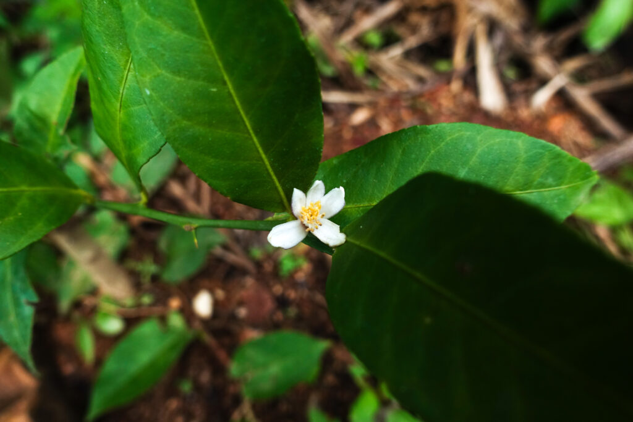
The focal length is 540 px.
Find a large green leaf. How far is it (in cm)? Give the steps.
Position in the image: (458, 161)
Edges: (322, 165), (594, 173)
Size in pixels = sqrt((594 - 322)^2 + (173 - 165)^2) = 272 px
Physical size: about 8.5 cm
Distance = focal length * physical size / size in pixels = 540 * 8.5 / 272 = 16.9 cm
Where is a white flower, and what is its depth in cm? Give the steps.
Position in the image: (311, 217)
Edges: (272, 245), (344, 193)
Size in pixels = sqrt((344 - 272)^2 + (245 - 193)^2) = 89 px
Physical size: about 2.9 cm
Distance = focal length * physical size / size in pixels = 540 * 2.9 / 89 = 17.6 cm
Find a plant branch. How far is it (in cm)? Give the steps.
Position in the image: (186, 219)
Edges: (94, 204), (282, 222)
Size in pixels = sqrt((282 - 94)^2 + (222 - 204)^2) = 189 px
Physical size: about 6.6 cm
Distance = focal length * physical size / size in pixels = 540 * 6.6 / 189 = 18.9 cm
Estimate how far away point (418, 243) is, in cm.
13.3
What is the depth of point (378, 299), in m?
0.14
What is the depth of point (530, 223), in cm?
11.6
